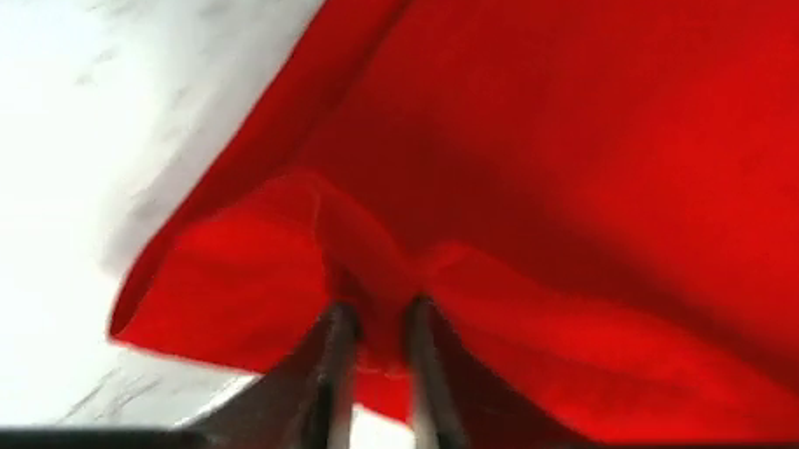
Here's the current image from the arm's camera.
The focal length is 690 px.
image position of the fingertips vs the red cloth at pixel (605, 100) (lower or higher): Lower
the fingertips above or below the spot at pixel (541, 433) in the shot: Above
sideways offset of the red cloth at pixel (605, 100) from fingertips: Right: 2.5 in
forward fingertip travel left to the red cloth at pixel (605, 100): 2.8 in
